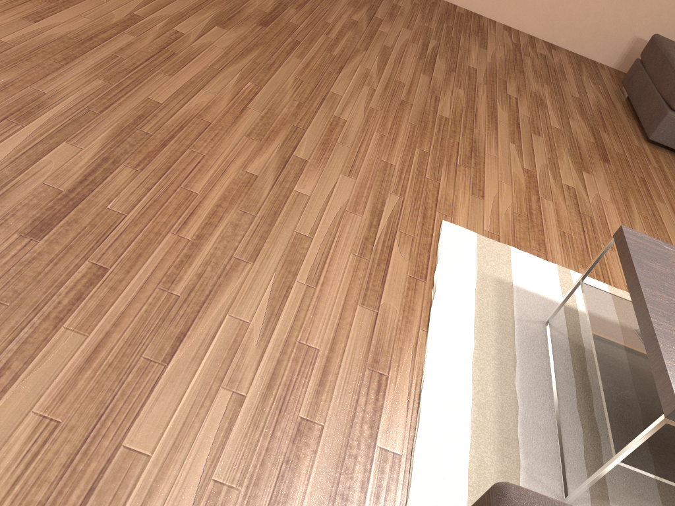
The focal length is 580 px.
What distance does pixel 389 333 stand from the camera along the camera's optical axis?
2194mm

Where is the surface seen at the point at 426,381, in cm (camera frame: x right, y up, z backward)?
(31, -45, -206)

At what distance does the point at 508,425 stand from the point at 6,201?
1943 mm

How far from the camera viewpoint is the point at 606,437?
2125 mm

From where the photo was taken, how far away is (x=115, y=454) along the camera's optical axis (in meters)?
1.54

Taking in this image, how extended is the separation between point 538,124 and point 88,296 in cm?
343

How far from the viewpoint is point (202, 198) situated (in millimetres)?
2444

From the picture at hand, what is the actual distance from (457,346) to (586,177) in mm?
2121

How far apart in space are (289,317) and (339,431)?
1.52ft

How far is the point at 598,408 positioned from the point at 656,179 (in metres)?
2.56

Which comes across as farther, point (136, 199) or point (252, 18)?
point (252, 18)

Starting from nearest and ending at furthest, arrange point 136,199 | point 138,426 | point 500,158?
point 138,426
point 136,199
point 500,158

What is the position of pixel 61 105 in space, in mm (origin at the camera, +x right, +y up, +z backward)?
(-1241, 666, -2631)

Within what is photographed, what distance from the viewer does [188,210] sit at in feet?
7.74

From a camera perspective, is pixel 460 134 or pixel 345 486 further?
pixel 460 134

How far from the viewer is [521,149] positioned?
3.82m

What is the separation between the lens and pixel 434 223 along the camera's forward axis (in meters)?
2.84

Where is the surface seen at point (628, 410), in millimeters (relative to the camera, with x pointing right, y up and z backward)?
(932, -504, -1873)

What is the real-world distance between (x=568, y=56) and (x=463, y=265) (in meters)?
4.19

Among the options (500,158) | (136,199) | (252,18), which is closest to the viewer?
(136,199)

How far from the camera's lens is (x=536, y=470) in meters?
1.92

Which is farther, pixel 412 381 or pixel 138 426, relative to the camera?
pixel 412 381

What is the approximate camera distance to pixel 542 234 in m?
3.08
